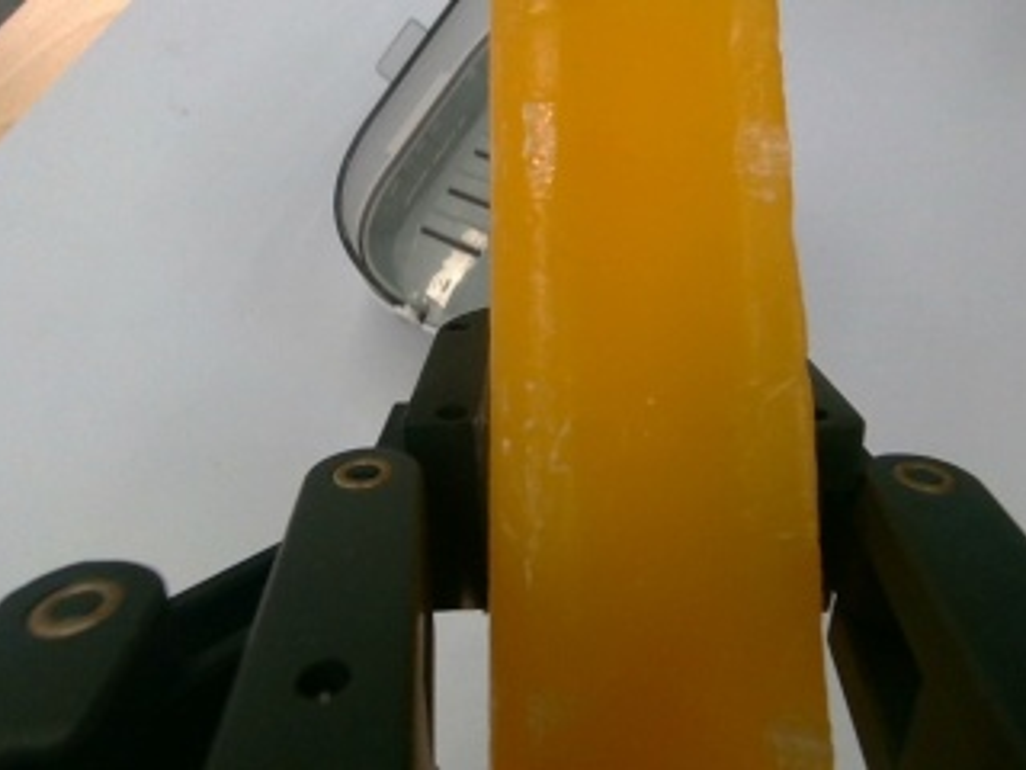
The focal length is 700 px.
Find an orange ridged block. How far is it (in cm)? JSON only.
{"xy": [658, 572], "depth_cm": 7.1}
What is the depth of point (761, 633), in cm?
7.0
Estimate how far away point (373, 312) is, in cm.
25.6
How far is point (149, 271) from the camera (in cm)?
26.3
